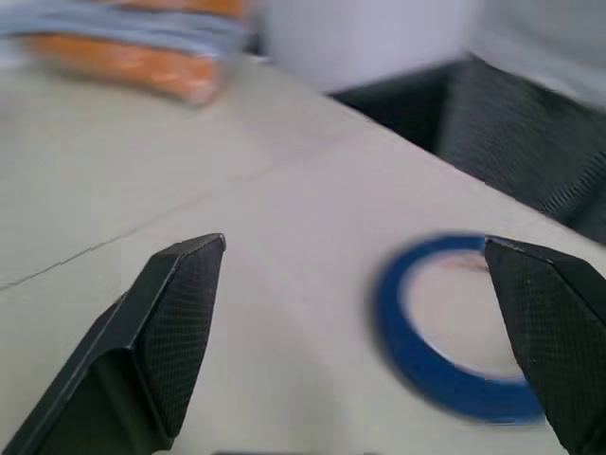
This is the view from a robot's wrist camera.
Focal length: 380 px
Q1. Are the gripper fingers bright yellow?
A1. No, they're black.

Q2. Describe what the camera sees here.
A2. Two dark gripper fingers reach in over a pale surface, with a blue ring that looks like a roll of tape near the right one. A blurry orange package with a grayish band lies toward the top left. Dark gray and whitish shapes are out of focus in the upper right.

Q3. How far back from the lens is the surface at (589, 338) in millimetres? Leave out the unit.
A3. 63

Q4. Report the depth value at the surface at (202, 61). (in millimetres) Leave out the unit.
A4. 417

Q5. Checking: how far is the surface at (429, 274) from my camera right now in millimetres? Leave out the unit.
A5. 216

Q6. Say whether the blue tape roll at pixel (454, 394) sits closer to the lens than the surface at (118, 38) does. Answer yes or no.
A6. Yes.

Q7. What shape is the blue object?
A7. A round ring.

